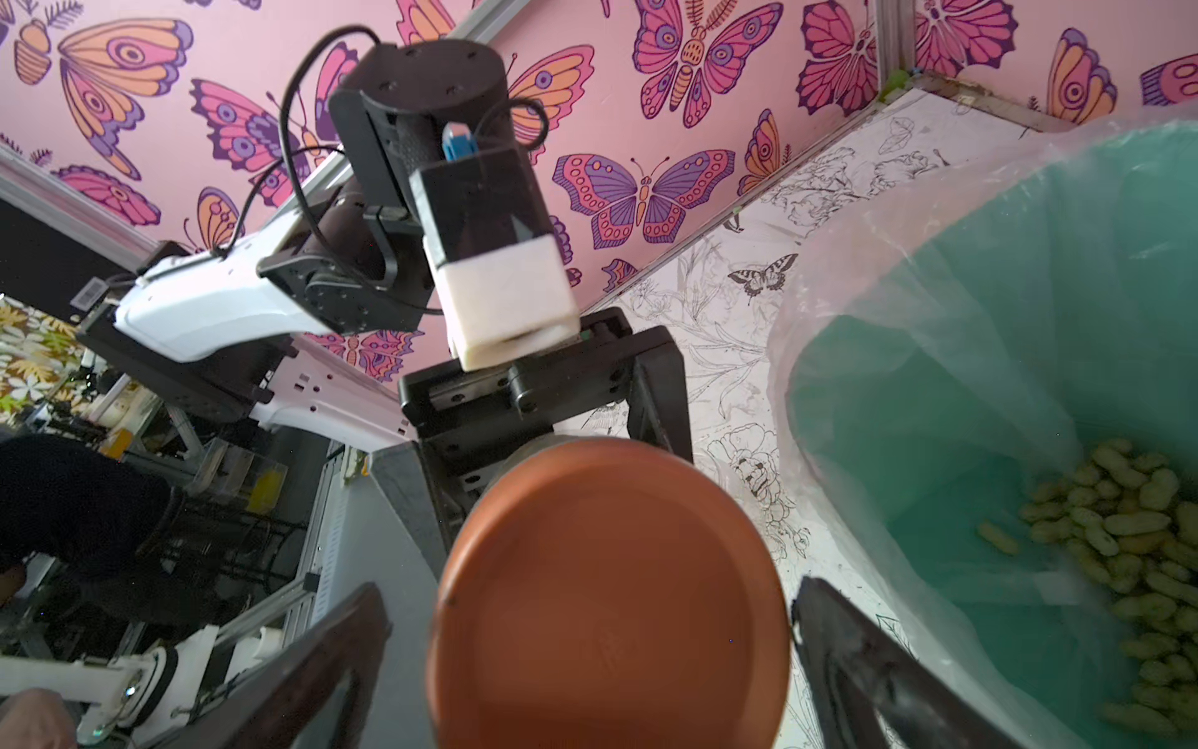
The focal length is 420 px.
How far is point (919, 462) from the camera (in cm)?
31.7
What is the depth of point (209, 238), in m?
0.607
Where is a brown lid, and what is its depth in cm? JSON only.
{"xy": [609, 625], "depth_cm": 8.9}
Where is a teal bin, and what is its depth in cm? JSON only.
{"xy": [1017, 344], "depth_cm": 22.5}
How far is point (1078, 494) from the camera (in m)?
0.289
